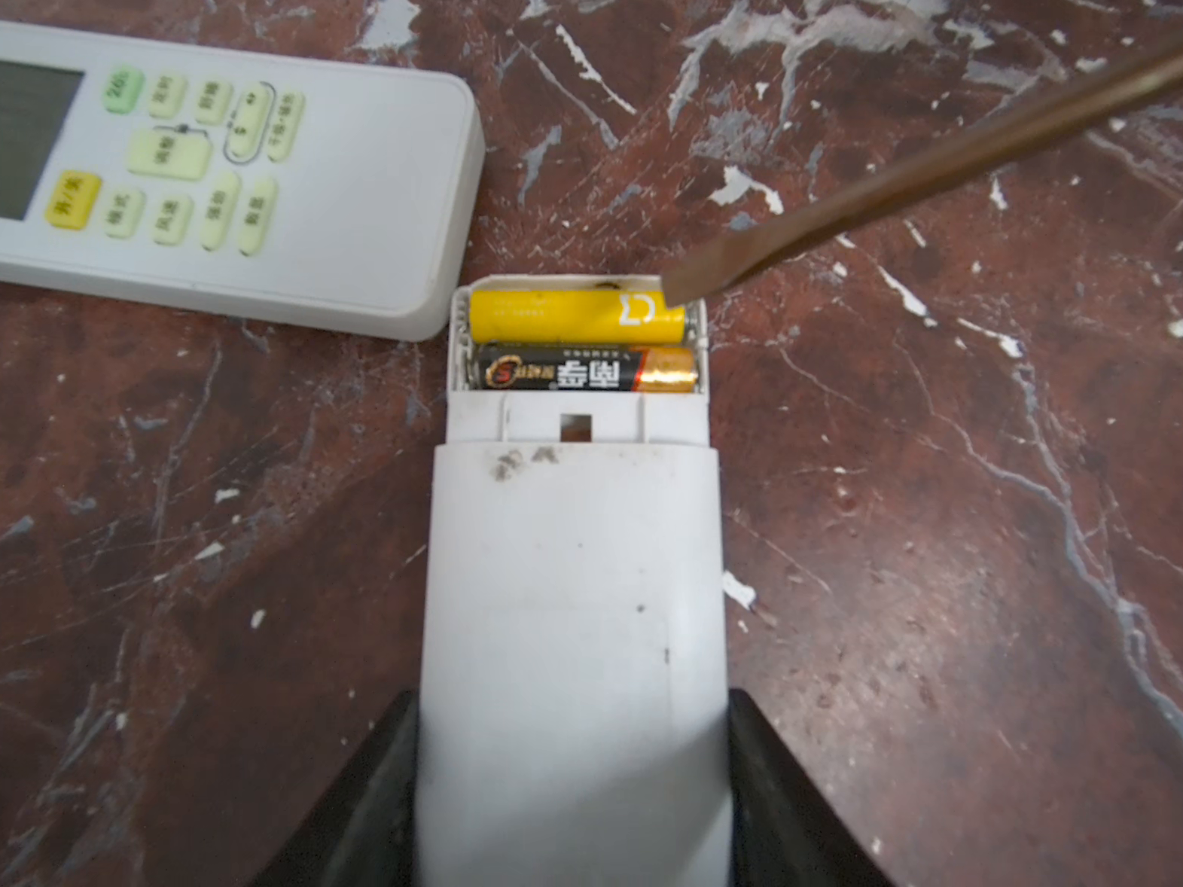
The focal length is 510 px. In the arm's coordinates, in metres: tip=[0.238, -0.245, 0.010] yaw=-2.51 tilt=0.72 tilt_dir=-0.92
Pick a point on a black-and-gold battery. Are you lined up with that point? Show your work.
Black-and-gold battery: at (522, 367)
Where the gripper would land if lowered straight down: (573, 726)
Gap right in the picture ~ -0.010 m
Gap up in the picture ~ 0.061 m
Picture right, in the arm's axes = (cos(yaw), sin(yaw)) = (cos(-2.51), sin(-2.51)) = (-0.807, -0.590)
Picture up, in the arm's axes = (-sin(yaw), cos(yaw)) = (0.590, -0.807)
Move = gap right * picture right + gap up * picture up = -0.010 * (-0.807, -0.590) + 0.061 * (0.590, -0.807) = (0.044, -0.043) m
Goal = tip + move = (0.238, -0.245) + (0.044, -0.043) = (0.282, -0.288) m
Distance to move = sqrt(0.044**2 + (-0.043)**2) = 0.062 m
Lined up (within 0.02 m)? 0.062 >= 0.02, so no
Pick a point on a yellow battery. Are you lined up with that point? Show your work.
Yellow battery: at (597, 314)
Where the gripper would land if lowered straight down: (573, 726)
Gap right in the picture ~ 0.005 m
Gap up in the picture ~ 0.071 m
Picture right, in the arm's axes = (cos(yaw), sin(yaw)) = (cos(-2.51), sin(-2.51)) = (-0.807, -0.590)
Picture up, in the arm's axes = (-sin(yaw), cos(yaw)) = (0.590, -0.807)
Move = gap right * picture right + gap up * picture up = 0.005 * (-0.807, -0.590) + 0.071 * (0.590, -0.807) = (0.038, -0.060) m
Goal = tip + move = (0.238, -0.245) + (0.038, -0.060) = (0.276, -0.305) m
Distance to move = sqrt(0.038**2 + (-0.060)**2) = 0.071 m
Lined up (within 0.02 m)? 0.071 >= 0.02, so no
